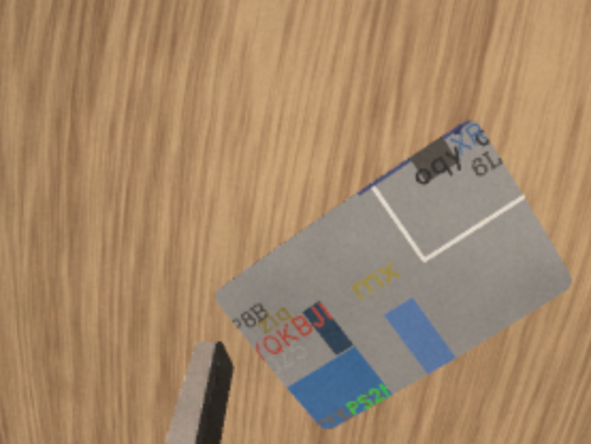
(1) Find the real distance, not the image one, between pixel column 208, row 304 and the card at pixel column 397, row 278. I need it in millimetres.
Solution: Approx. 55 millimetres.
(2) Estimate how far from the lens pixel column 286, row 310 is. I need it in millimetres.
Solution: Approx. 155 millimetres.
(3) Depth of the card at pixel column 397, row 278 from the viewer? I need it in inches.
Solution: Approx. 5.8 inches.
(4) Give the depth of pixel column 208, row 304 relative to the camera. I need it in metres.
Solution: Approx. 0.160 metres.
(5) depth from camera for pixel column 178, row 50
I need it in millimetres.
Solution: Approx. 145 millimetres.
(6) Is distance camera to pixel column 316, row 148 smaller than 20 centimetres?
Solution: Yes.
